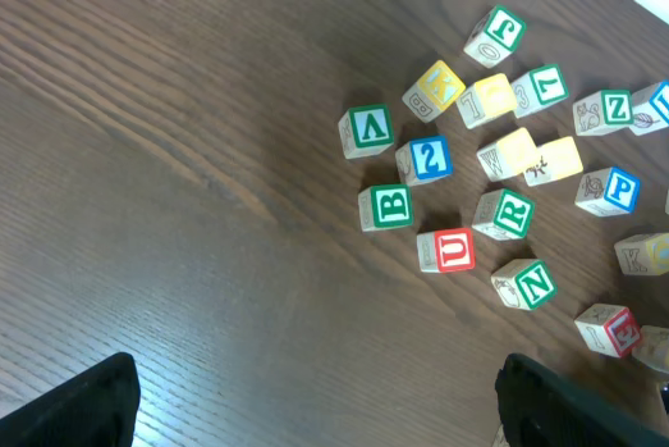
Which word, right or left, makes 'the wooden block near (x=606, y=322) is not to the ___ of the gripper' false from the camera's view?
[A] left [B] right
B
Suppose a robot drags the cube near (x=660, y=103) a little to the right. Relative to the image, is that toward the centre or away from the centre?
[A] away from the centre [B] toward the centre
A
